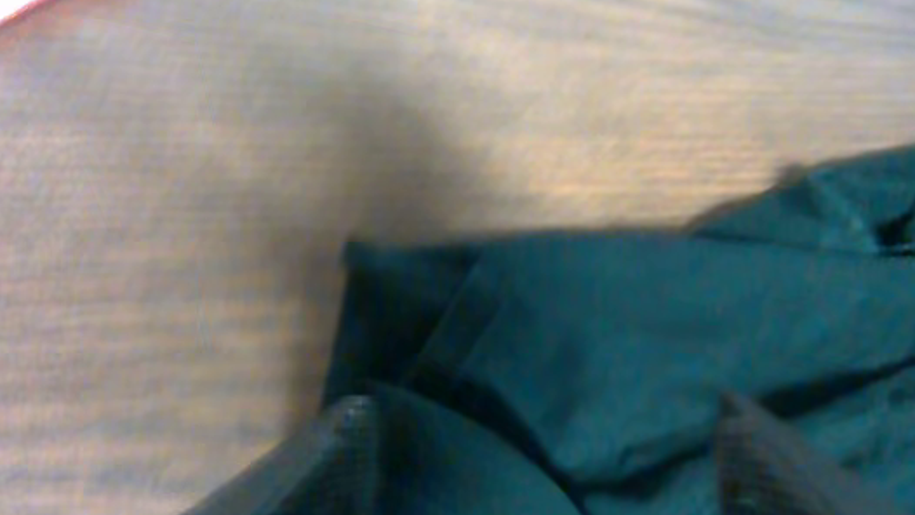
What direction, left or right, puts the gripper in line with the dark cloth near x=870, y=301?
right

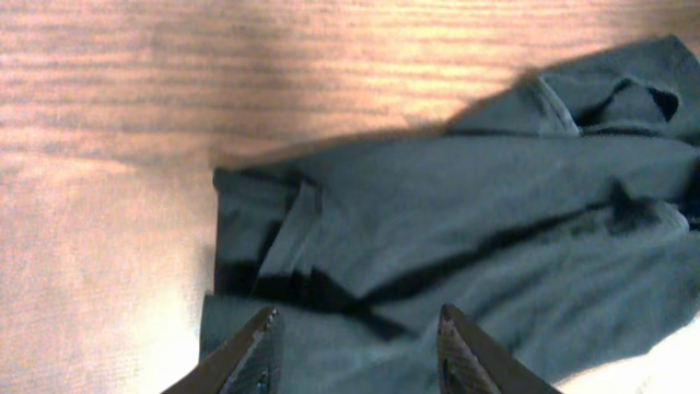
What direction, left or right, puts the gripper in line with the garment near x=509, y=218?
right

